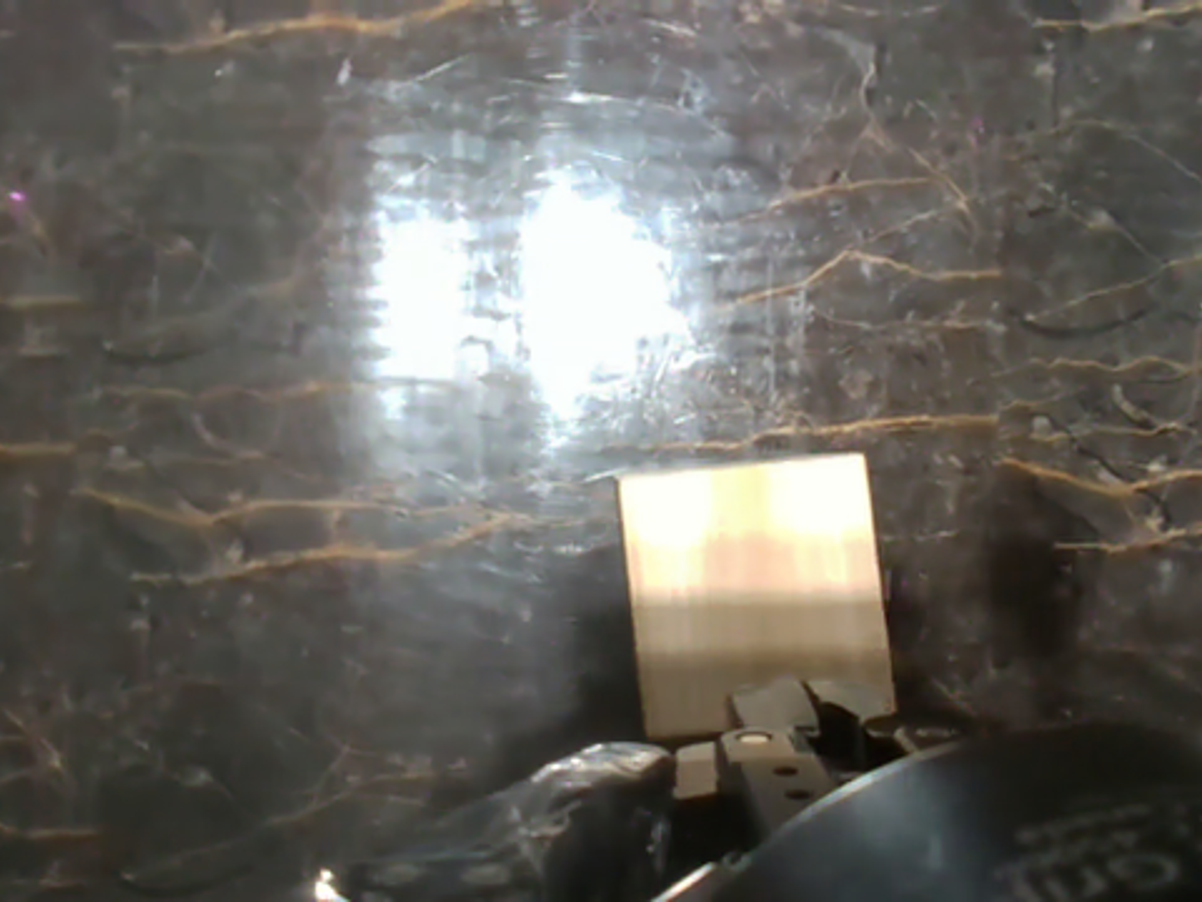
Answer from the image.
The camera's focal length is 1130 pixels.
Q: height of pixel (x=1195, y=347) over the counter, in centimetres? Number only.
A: 0.0
